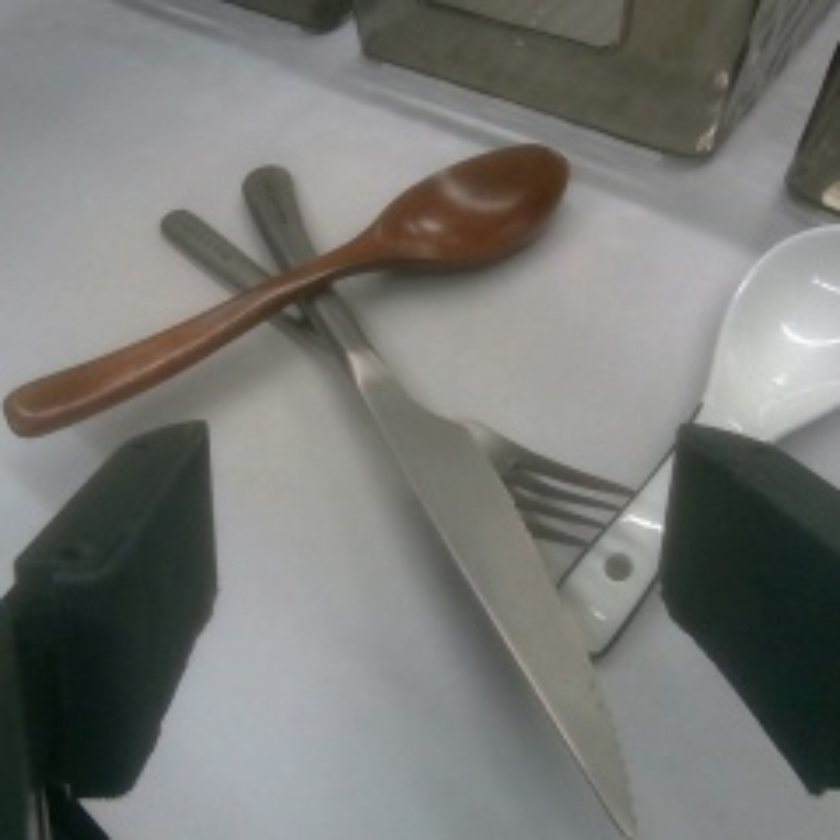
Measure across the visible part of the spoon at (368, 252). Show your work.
Physical size ≈ 17.2 cm
Edges: (15, 389), (563, 178)
Size in the image = sqrt((563 - 15)^2 + (389 - 178)^2) = 587 px
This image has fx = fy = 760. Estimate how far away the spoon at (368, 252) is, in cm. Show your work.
Distance = focal length * physical size / size in the image = 760 * 17.2 / 587 = 22.3 cm
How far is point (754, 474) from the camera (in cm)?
8.3
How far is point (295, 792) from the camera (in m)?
0.16
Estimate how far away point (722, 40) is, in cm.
22.0
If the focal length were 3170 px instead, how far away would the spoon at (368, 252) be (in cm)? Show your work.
Distance = focal length * physical size / size in the image = 3170 * 17.2 / 587 = 92.9 cm
